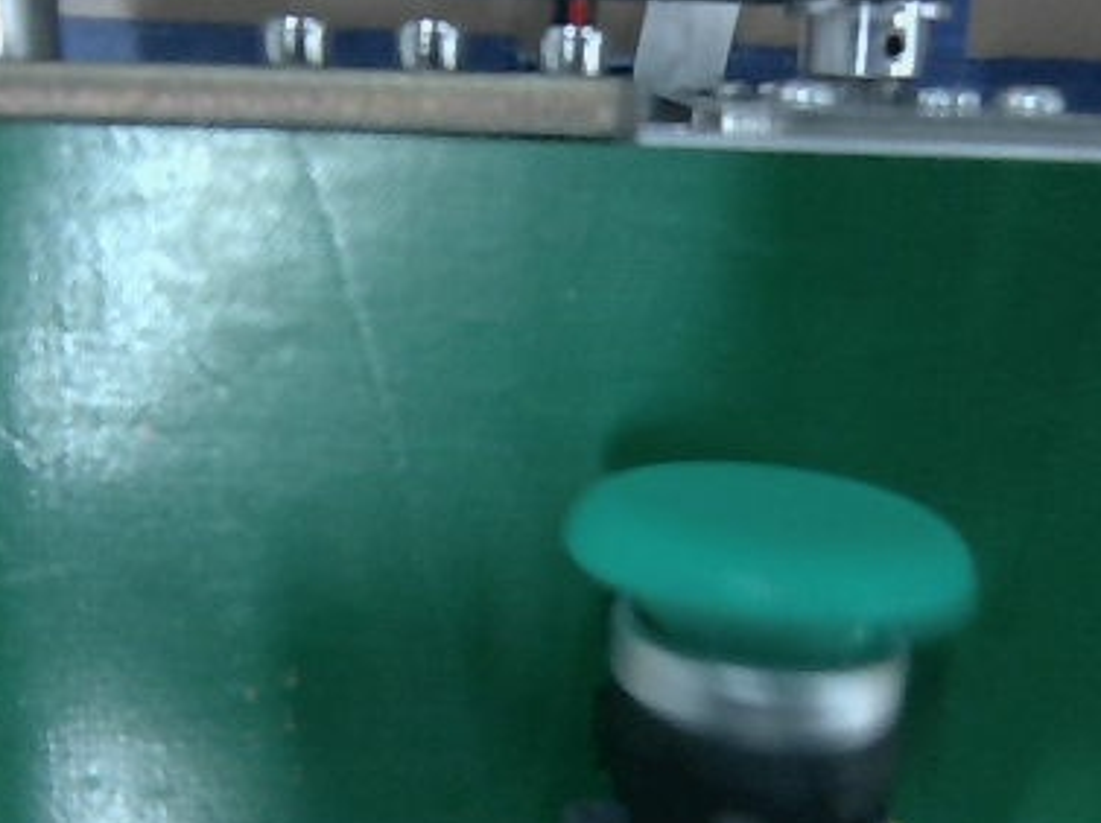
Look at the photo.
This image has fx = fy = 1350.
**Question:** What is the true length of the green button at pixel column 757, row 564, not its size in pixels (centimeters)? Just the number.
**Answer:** 4.4

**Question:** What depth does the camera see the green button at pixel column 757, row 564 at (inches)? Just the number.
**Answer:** 5.4

